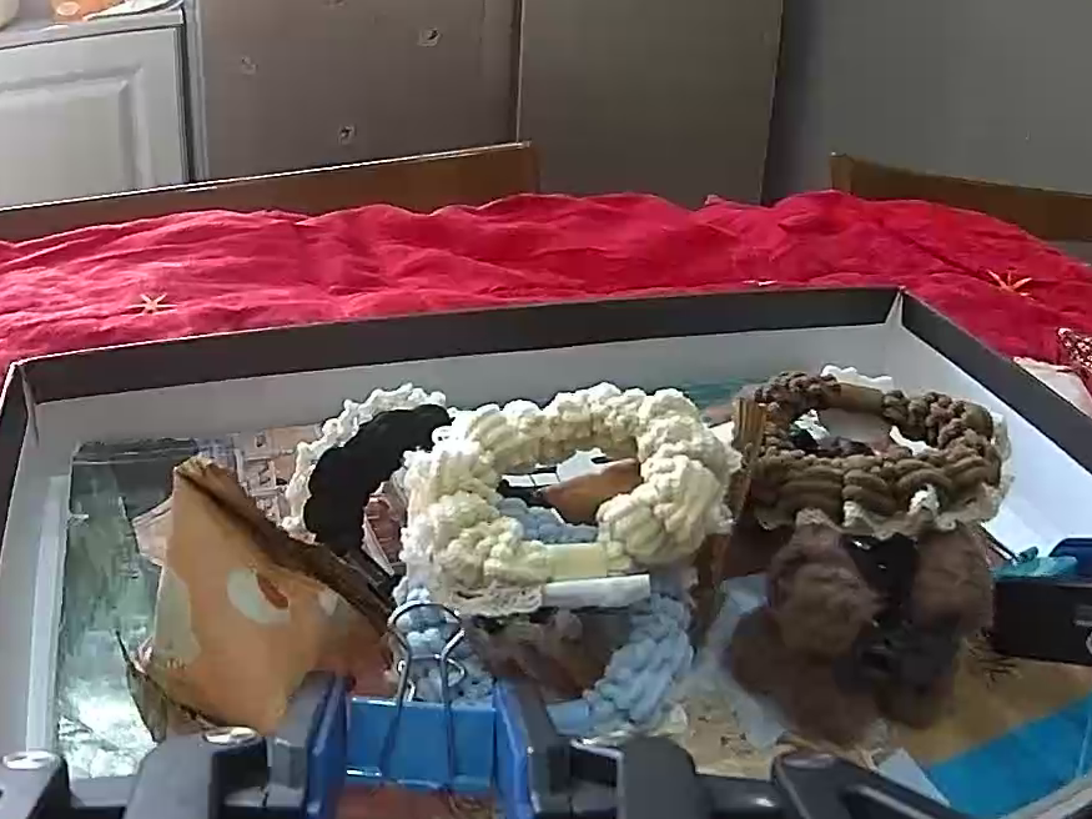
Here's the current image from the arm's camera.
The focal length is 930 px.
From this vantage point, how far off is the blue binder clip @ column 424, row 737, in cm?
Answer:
Close to 13.1 centimetres.
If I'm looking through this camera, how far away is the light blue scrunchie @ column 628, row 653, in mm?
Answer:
179 millimetres or so.
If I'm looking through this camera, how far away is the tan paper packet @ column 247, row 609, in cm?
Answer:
About 16.8 centimetres.
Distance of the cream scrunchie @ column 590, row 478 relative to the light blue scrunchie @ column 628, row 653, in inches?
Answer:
roughly 1.5 inches
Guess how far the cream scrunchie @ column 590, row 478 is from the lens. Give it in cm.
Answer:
Looks like 19.4 centimetres.
